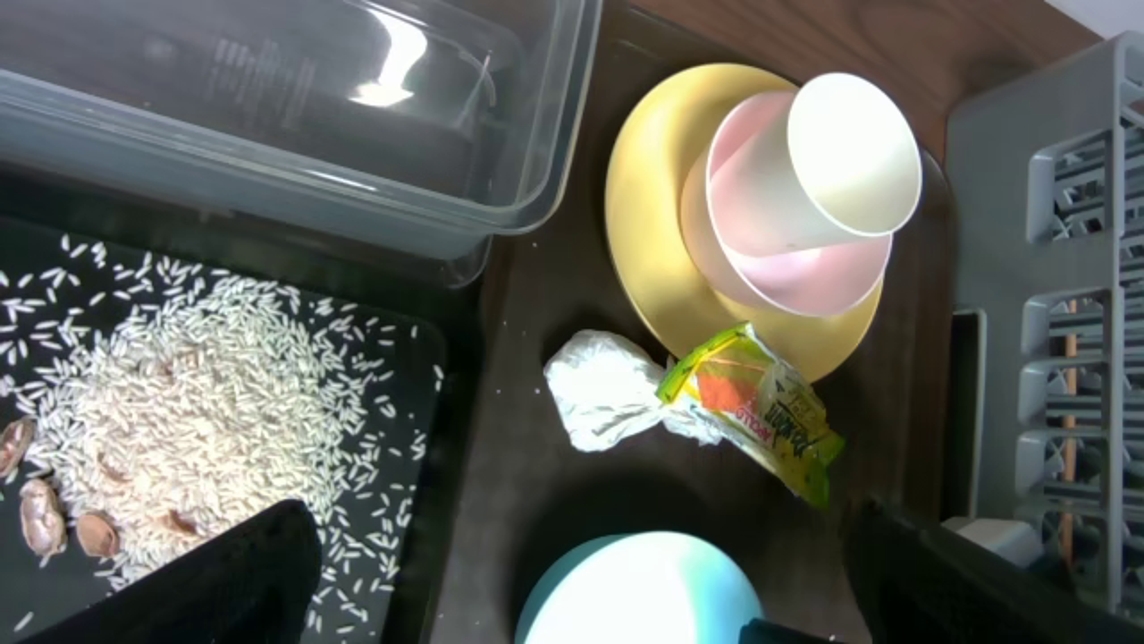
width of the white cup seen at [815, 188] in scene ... 93 mm
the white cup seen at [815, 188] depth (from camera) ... 256 mm
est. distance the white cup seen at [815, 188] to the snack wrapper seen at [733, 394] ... 102 mm
